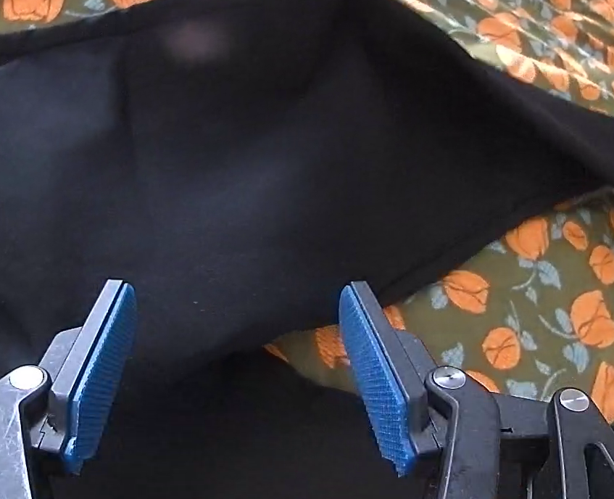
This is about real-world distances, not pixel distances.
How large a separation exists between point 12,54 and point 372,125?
8.55 inches

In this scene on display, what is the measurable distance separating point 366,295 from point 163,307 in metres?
0.088

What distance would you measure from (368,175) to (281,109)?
0.059m

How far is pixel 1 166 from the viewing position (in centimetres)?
17.7

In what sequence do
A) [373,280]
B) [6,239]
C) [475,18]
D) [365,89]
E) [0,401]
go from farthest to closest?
[475,18] > [365,89] > [373,280] > [6,239] > [0,401]

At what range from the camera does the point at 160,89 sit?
219 millimetres

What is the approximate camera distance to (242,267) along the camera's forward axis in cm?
18.8

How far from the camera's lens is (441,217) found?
0.246 m

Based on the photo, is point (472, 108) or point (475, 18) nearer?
point (472, 108)

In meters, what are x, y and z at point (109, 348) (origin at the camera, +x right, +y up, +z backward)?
(-0.043, -0.023, -0.092)

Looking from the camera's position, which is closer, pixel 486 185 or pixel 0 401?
pixel 0 401

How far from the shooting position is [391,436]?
8.1 cm

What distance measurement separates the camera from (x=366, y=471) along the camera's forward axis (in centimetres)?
17.3

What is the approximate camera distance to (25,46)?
205 millimetres

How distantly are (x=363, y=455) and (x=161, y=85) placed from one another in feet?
0.683

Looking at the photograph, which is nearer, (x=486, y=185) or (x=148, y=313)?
(x=148, y=313)

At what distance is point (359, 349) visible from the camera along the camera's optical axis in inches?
4.21

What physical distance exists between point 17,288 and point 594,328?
1.097 ft

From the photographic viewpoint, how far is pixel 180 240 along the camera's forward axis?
18.7cm

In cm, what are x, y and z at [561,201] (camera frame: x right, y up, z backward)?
(19.3, 2.8, -29.8)

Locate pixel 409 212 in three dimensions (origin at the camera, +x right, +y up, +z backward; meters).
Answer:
(0.056, 0.019, -0.238)

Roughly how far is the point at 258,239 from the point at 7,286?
0.108 m

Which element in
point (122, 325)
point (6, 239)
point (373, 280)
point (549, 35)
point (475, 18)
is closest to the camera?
point (122, 325)
